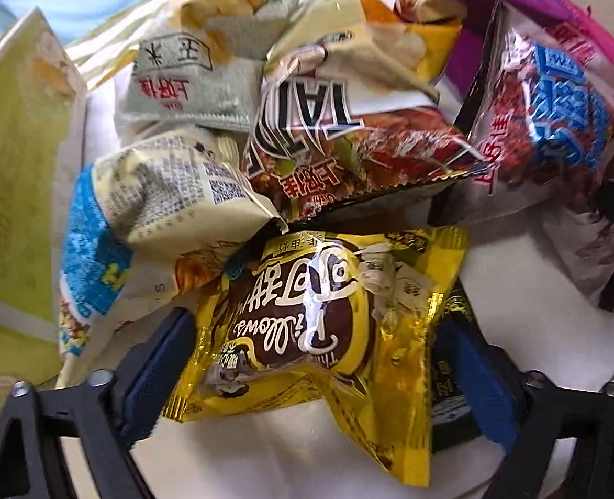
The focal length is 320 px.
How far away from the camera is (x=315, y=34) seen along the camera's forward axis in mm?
167

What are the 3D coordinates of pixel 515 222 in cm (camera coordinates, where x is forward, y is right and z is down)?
(15.0, 11.4, -1.3)

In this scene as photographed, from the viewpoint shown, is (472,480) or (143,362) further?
(472,480)

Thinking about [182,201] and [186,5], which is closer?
[182,201]

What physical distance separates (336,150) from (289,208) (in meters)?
0.028

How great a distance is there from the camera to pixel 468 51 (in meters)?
0.174

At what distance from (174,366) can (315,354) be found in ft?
0.145

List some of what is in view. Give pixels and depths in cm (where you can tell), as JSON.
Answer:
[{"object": "yellow bag", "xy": [320, 318], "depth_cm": 9.1}, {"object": "white-clothed table", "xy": [545, 339], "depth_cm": 12.4}, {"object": "dark green packet", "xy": [448, 391]}]

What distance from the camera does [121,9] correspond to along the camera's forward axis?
2.901 ft

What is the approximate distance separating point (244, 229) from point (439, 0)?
190 mm

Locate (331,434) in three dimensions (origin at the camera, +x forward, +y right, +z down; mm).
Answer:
(125, 10, 82)

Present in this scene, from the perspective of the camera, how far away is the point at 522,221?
15.0 centimetres

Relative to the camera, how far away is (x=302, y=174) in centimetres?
11.7

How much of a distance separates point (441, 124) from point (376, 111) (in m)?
0.025

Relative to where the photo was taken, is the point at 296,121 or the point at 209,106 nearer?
the point at 296,121

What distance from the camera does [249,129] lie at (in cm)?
15.1

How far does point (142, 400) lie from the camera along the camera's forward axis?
0.218ft

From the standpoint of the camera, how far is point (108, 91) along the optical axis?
0.261 m
